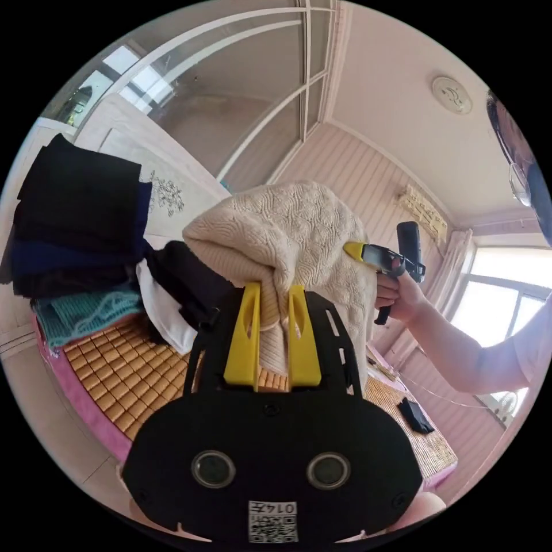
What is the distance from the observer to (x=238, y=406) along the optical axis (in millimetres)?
45

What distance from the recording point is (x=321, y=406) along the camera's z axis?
4.6 cm

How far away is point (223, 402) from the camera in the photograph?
4.6 centimetres

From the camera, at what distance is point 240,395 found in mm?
49

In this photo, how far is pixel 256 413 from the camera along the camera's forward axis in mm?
44

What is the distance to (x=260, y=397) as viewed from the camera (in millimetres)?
49

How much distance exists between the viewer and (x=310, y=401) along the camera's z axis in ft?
0.16
